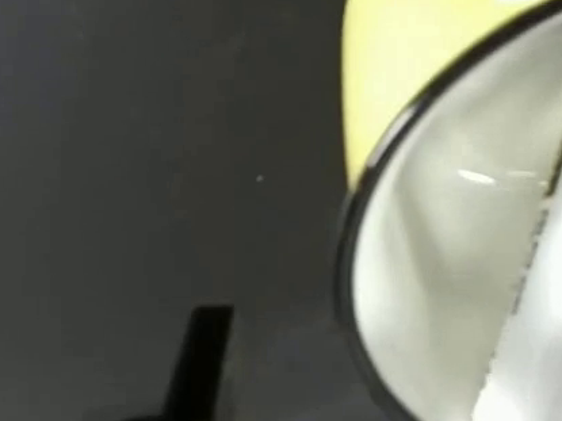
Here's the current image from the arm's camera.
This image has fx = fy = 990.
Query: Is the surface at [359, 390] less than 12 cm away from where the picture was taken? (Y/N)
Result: N.
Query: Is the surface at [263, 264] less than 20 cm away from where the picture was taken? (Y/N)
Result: N.
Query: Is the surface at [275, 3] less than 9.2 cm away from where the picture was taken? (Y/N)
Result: N.
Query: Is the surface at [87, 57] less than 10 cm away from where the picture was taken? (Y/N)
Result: N.
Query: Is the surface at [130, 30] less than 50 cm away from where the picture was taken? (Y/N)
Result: Y.
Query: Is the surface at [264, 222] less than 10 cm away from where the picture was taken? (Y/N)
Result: N.
